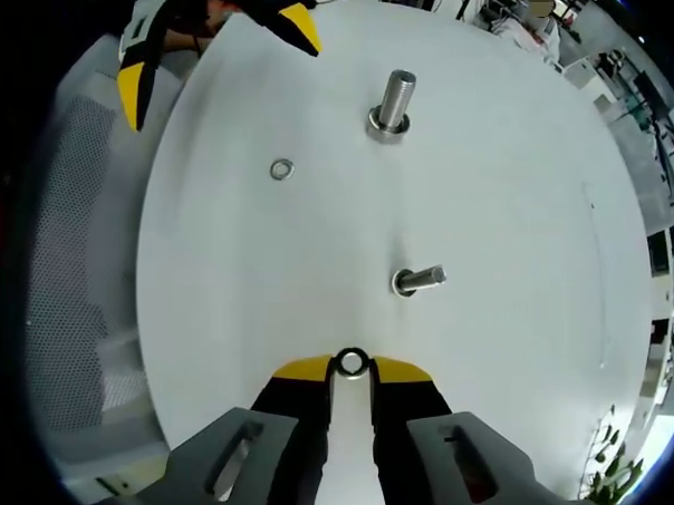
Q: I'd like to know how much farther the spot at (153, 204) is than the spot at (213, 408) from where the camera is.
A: Compared with the spot at (213, 408), the spot at (153, 204) is farther from the lens by 3.0 cm.
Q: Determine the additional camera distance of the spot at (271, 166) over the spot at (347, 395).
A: In this image, the spot at (271, 166) is behind the spot at (347, 395) by roughly 3.0 cm.
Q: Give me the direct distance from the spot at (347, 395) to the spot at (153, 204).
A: distance from the spot at (347, 395) to the spot at (153, 204) is roughly 23.1 cm
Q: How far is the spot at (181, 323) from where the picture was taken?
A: The camera sees the spot at (181, 323) at a depth of 15.1 cm.
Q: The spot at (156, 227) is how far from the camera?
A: The depth of the spot at (156, 227) is 16.4 cm.
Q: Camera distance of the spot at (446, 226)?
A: Relative to the camera, the spot at (446, 226) sits at a depth of 17.3 cm.
